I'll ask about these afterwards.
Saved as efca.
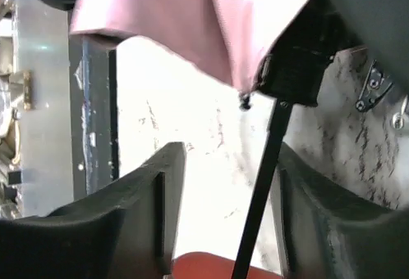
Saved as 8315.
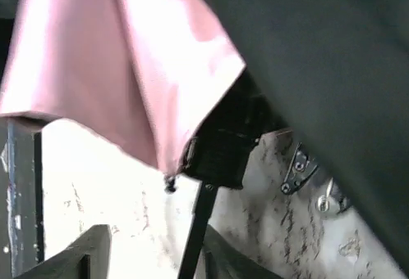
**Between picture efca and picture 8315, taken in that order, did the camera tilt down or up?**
Up.

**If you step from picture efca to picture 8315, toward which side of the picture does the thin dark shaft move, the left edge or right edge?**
Left edge.

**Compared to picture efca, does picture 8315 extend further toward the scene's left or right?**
Right.

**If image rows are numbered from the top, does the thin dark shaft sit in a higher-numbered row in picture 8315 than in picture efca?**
Yes.

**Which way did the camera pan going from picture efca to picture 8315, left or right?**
Right.

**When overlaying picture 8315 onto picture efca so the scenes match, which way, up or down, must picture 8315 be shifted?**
Up.

